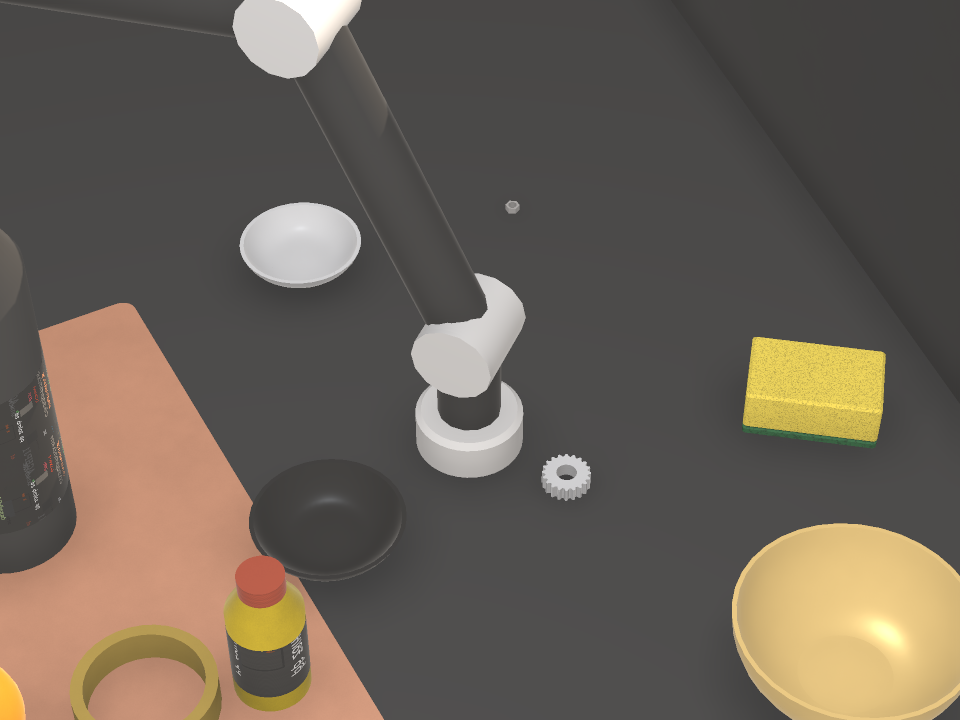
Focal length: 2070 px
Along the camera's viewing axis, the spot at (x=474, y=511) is 141 cm out.
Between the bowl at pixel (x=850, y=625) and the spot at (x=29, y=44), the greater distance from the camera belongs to the spot at (x=29, y=44).
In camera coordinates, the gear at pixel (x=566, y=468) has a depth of 143 cm.
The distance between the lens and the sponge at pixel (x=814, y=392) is 144 cm.
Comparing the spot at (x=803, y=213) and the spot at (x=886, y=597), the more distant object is the spot at (x=803, y=213).
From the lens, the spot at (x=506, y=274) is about 158 cm away.
